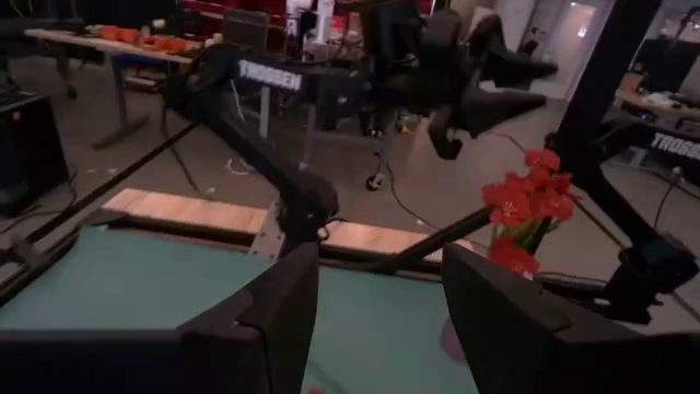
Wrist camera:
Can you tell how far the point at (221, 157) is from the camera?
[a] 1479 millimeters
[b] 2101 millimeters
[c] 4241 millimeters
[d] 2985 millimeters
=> [d] 2985 millimeters
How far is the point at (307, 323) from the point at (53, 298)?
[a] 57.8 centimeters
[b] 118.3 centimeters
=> [a] 57.8 centimeters
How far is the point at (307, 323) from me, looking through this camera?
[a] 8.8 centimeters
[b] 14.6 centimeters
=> [a] 8.8 centimeters
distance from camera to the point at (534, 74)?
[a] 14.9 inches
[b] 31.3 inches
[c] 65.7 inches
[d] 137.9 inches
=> [a] 14.9 inches
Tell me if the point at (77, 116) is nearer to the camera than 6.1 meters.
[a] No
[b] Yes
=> [b] Yes
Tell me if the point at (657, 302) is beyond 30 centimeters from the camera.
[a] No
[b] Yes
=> [b] Yes
